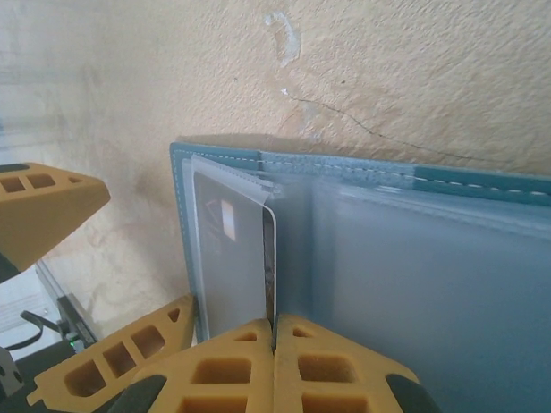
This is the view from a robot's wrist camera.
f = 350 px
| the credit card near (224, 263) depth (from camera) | 13 cm |
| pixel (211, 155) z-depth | 12 cm |
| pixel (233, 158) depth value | 11 cm |
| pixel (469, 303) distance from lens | 7 cm |
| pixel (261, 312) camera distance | 12 cm |
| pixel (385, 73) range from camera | 7 cm |
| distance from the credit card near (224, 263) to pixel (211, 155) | 4 cm |
